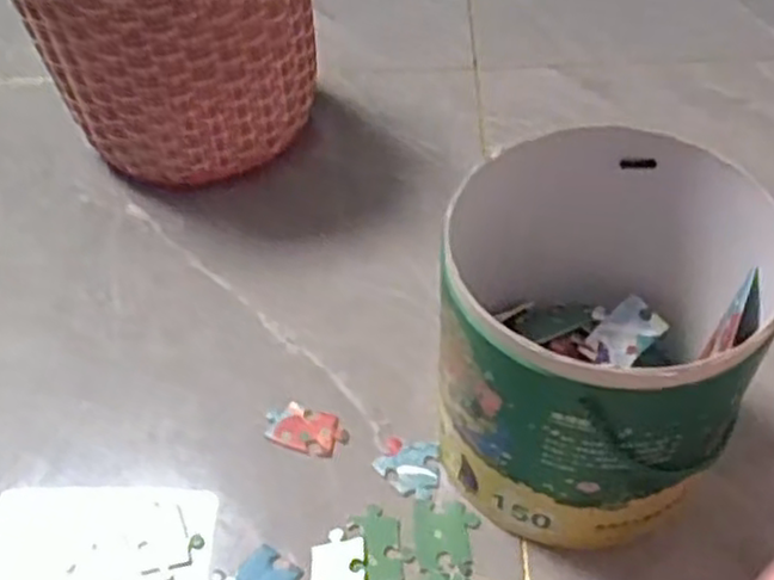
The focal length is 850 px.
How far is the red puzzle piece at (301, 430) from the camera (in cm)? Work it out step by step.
Edge pixels: (267, 417), (346, 442)
Physical size ≈ 5.7 cm
Size in pixels = √((346 − 267)² + (442 − 417)²) = 83 px
Depth = focal length × physical size ÷ size in pixels = 850 × 5.7 ÷ 83 = 58.4 cm
